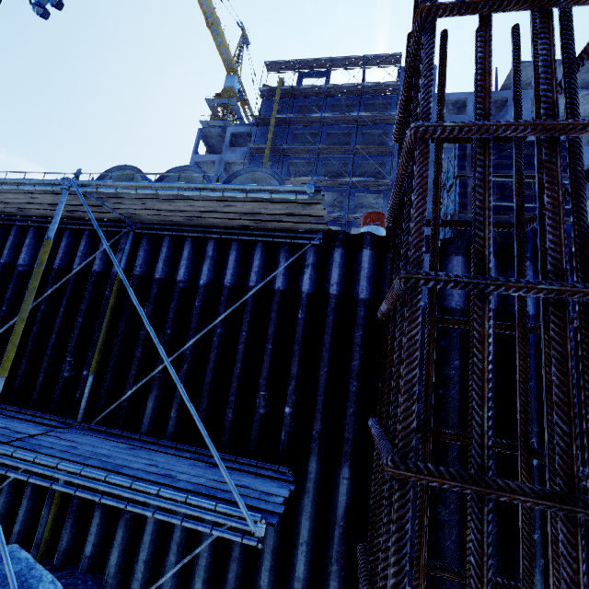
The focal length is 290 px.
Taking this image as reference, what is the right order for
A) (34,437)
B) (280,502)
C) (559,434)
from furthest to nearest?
(34,437), (280,502), (559,434)

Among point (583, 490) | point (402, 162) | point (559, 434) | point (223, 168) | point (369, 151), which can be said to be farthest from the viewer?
point (223, 168)

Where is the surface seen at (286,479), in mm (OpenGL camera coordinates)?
(-113, -2670, -4262)

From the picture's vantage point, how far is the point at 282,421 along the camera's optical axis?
4.83 meters

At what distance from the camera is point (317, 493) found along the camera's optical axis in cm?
454

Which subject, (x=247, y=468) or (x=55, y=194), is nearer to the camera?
(x=247, y=468)

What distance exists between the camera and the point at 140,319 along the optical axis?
232 inches

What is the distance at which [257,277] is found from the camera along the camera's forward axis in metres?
5.52

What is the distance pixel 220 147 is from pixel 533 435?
147 ft

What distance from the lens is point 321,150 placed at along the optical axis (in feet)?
107

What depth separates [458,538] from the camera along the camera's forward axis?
4.12m

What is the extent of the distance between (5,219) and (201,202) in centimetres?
582

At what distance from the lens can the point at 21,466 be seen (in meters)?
3.68

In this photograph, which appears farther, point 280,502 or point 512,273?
point 512,273

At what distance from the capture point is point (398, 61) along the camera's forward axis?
33.8 m

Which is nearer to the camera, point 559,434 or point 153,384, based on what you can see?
point 559,434

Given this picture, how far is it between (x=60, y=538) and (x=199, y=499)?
4050 mm

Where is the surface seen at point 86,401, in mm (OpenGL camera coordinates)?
(-3821, -1974, -5422)

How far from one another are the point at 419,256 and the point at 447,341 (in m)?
4.63

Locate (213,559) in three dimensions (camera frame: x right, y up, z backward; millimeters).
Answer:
(-1272, -4131, -4598)

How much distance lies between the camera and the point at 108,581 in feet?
15.5

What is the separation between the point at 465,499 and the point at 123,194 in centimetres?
710

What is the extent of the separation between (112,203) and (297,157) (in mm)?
32204
